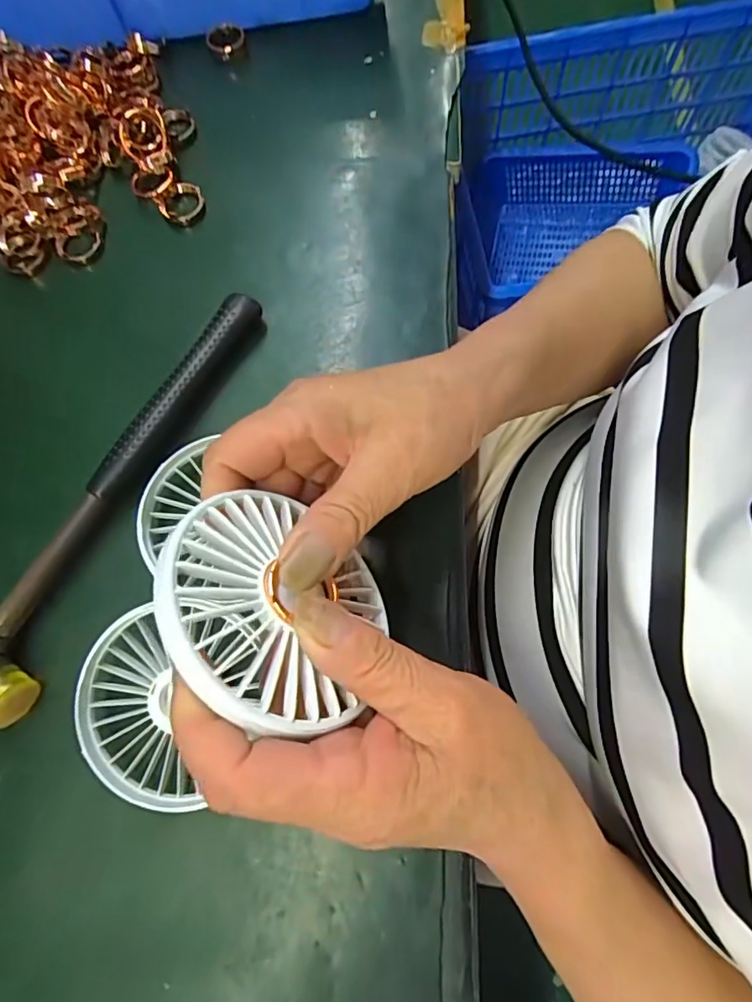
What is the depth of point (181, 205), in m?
0.319
